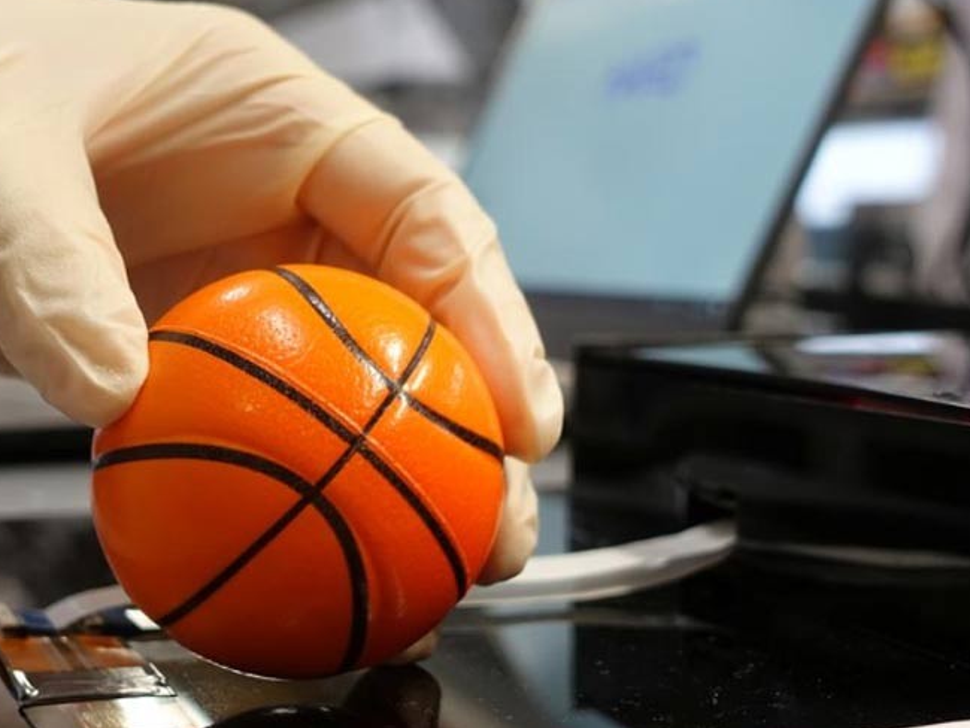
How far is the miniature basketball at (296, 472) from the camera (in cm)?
28.7
